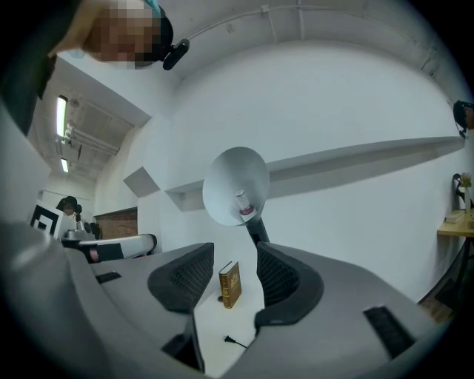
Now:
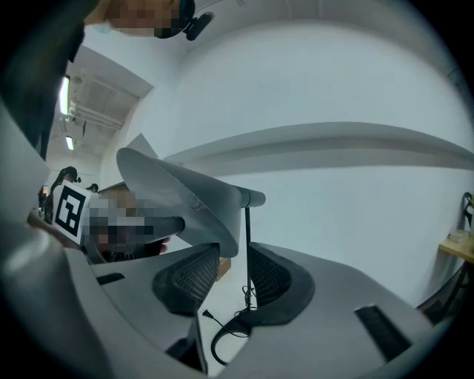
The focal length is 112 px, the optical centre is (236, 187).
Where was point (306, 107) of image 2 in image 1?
[299, 138]
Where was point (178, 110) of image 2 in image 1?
[176, 142]
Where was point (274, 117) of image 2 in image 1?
[270, 150]
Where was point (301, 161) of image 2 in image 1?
[297, 185]
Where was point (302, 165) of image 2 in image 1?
[299, 189]
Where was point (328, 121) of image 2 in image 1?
[319, 148]
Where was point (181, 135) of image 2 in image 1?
[182, 167]
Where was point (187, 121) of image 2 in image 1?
[186, 153]
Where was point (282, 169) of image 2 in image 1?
[281, 194]
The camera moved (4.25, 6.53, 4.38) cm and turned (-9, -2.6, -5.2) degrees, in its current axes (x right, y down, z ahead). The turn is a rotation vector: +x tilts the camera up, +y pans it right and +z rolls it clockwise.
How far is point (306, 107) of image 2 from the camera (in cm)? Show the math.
Same point in image 1: (299, 138)
Lens distortion: too large to triangulate
Depth by eye: about 37.6 cm
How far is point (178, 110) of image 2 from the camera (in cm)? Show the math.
Same point in image 1: (176, 142)
Lens distortion: too large to triangulate
Depth by eye: about 69.0 cm
